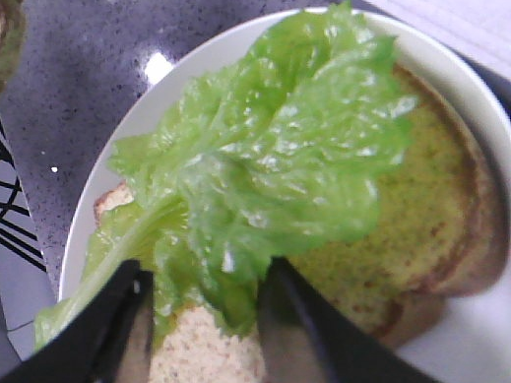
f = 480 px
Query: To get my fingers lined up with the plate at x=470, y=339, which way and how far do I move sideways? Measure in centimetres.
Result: right 6.9 cm
